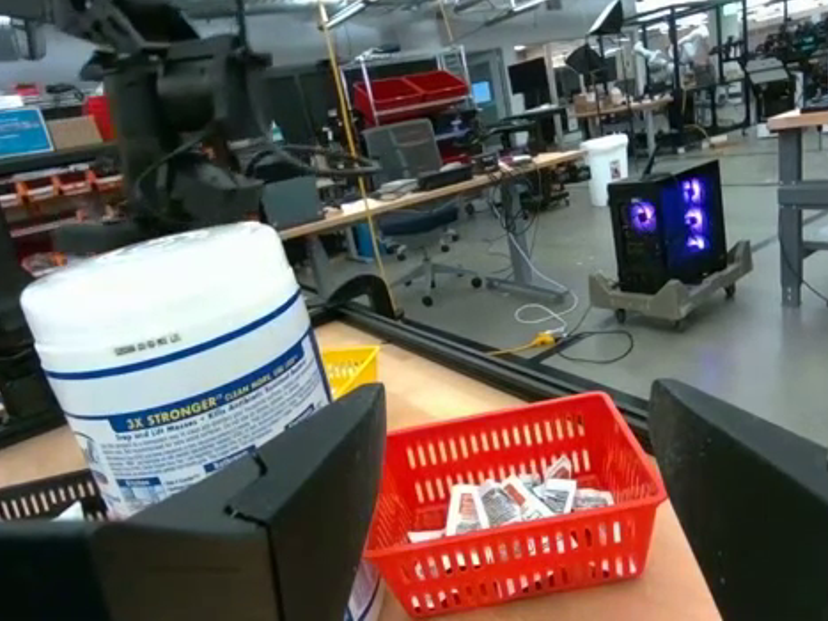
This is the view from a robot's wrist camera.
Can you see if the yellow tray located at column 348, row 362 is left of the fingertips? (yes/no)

yes

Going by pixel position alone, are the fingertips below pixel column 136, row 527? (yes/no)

no

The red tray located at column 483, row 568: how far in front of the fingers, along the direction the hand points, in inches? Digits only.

5

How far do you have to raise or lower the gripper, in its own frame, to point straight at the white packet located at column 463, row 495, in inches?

down: 7

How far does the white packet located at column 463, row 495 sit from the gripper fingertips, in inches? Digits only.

10

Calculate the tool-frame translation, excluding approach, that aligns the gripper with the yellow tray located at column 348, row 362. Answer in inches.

left: 4, down: 7

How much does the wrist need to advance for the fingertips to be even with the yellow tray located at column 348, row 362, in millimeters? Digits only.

386

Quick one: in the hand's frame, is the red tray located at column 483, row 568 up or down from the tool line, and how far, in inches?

down: 7

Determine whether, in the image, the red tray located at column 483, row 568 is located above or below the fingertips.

below

